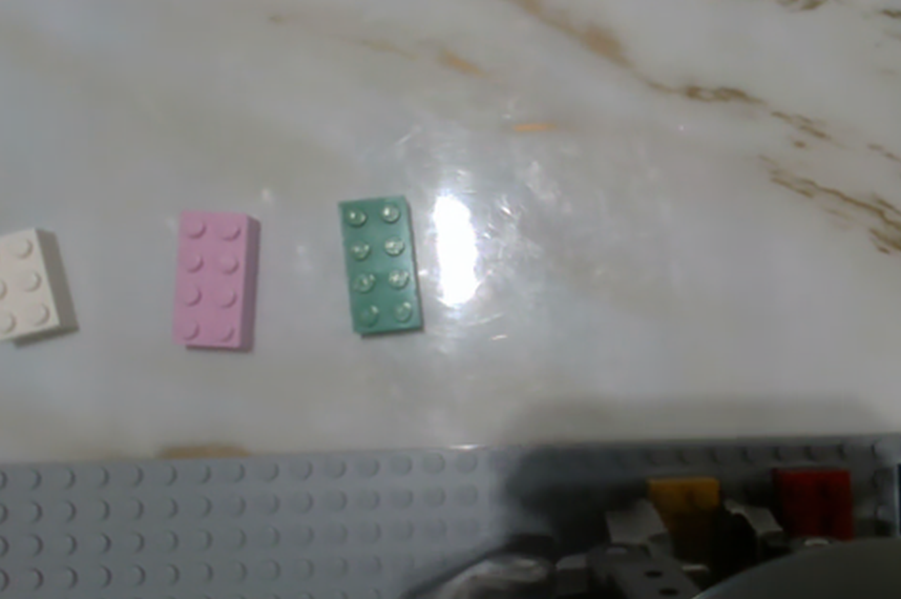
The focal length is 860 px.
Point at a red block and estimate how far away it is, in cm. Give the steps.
Location: (814, 489)
Opposite edges: (777, 504), (852, 504)
Size in the image = 852 - 777 = 75 px
Physical size ≈ 1.8 cm
Depth = focal length · physical size / size in the image = 860 · 1.8 / 75 = 20.6 cm
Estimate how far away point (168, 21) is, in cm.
21.5
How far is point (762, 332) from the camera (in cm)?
21.9
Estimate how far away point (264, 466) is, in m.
0.210
